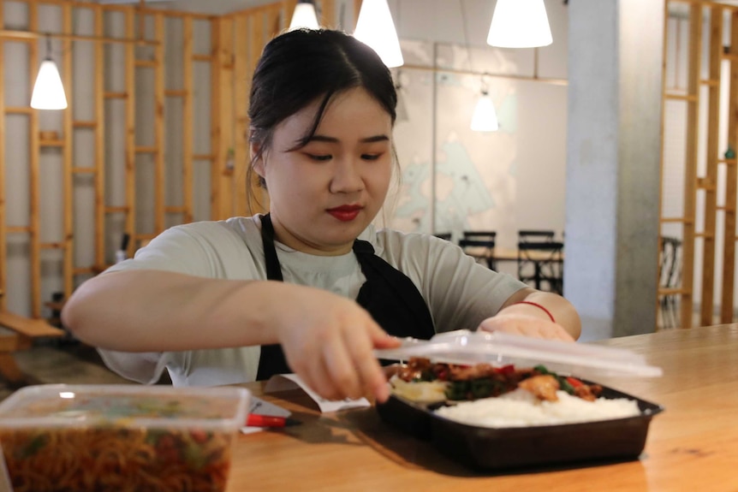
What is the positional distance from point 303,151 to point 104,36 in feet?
23.9

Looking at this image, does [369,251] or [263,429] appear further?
[369,251]

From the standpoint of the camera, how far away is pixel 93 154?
8.27 meters

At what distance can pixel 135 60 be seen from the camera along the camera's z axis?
831 centimetres

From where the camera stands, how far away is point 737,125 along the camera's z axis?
7629 mm

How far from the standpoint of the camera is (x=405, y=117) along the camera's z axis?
8172 mm

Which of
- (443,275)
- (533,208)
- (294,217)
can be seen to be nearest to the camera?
(294,217)

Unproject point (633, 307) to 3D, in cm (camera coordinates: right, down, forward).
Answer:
(162, 38, 503)

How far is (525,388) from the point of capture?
109cm

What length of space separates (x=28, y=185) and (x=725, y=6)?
6688 mm

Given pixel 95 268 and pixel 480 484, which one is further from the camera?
pixel 95 268

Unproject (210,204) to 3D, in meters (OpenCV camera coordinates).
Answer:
(-1.73, -0.46, 8.96)

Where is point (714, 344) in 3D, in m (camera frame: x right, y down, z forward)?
(0.82, 0.23, 1.94)

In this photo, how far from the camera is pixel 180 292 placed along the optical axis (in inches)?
46.6

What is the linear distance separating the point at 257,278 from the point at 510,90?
770 cm

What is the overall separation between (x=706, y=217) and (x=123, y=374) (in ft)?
22.7

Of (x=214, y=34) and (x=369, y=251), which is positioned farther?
(x=214, y=34)

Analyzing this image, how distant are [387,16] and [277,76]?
6.46ft

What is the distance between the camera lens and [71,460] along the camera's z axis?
78cm

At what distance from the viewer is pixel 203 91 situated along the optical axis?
28.8 feet

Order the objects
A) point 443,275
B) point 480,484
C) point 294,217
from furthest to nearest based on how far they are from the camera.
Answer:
1. point 443,275
2. point 294,217
3. point 480,484

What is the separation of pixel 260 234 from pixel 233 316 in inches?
29.4

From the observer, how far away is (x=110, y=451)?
0.77 metres
